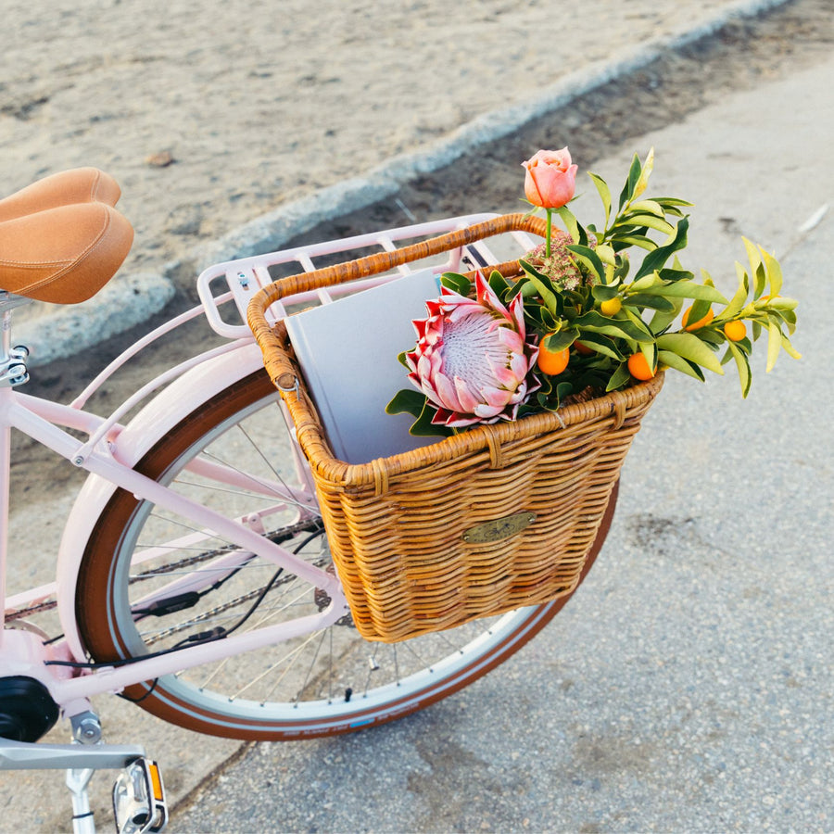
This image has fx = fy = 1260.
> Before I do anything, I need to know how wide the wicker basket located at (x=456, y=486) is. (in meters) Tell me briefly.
Close to 0.40 metres.
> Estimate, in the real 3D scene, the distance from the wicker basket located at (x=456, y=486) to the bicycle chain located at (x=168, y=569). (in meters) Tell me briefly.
About 0.53 metres.
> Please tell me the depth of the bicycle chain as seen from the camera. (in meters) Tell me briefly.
That's 1.52 metres.
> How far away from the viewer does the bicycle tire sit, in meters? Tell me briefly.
Estimated at 1.54 metres.
